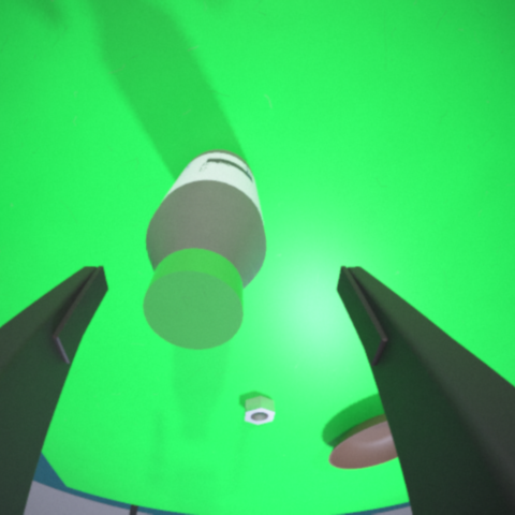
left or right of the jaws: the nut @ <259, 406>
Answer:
right
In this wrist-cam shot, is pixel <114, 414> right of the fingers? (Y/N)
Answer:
N
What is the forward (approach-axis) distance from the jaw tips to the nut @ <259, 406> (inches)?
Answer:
4.2
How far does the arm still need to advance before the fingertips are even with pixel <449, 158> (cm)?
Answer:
11.4
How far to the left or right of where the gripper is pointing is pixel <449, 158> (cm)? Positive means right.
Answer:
17.3
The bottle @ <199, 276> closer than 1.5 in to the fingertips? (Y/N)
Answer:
Y
